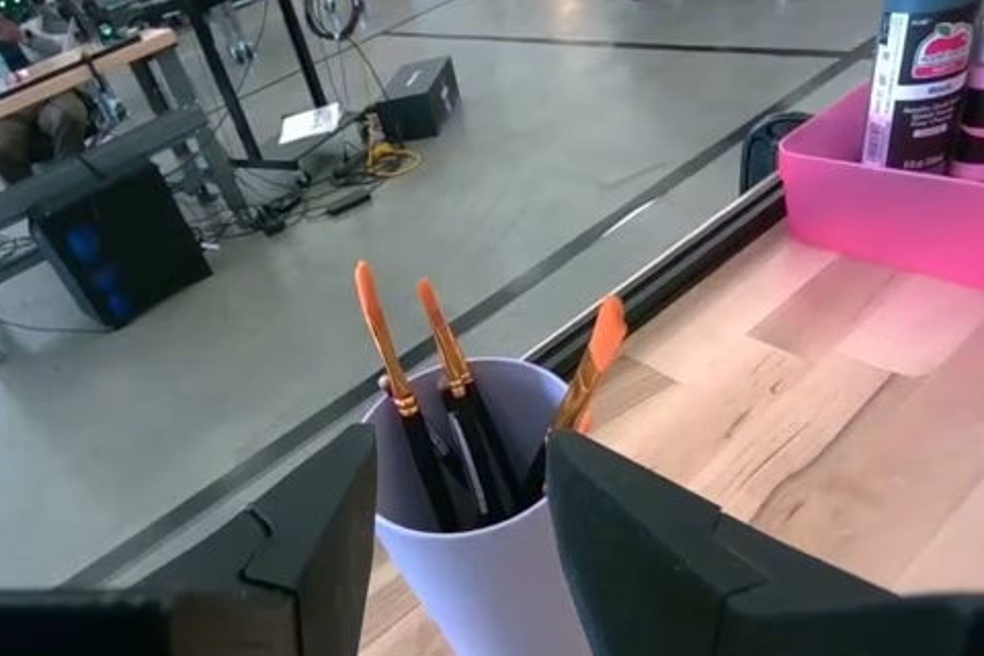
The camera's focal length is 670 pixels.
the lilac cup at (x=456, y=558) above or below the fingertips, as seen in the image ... Below.
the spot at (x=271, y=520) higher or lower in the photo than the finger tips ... Lower.
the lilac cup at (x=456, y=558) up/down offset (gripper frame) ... 7.0 centimeters down.
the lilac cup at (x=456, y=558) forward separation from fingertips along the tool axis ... 6.2 centimeters.
